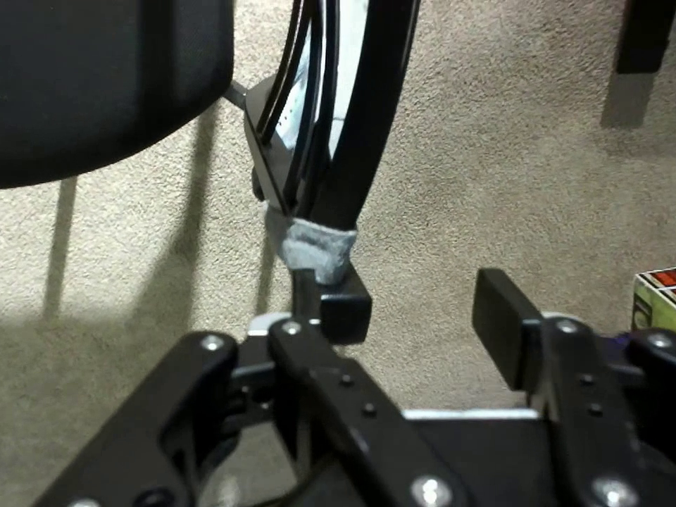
Camera distance of pixel [606, 427] (inches)? Just the number.
3.4
Please tell me the depth of pixel [541, 87] as seen from the camera. Give it in inches. Just the number.
42.2
Quick one: depth of the grey bag near [317, 250] (inches)? Just the number.
9.0
How far is pixel [555, 293] from me, looking through this camera (inches)? Just the number.
50.8
What's the depth to pixel [465, 182] (inches)? Just the number.
45.5
